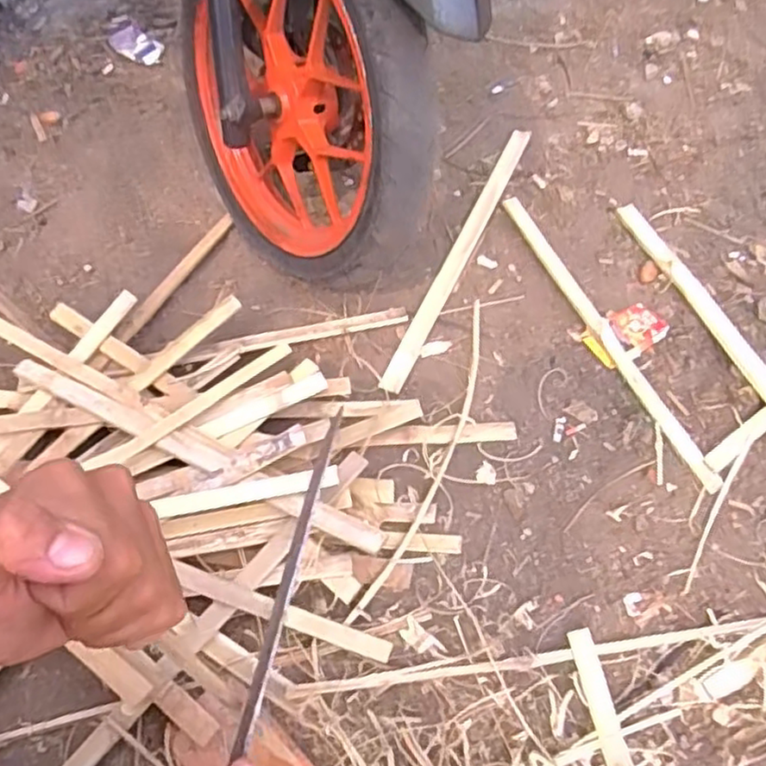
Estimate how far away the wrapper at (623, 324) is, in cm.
93.8
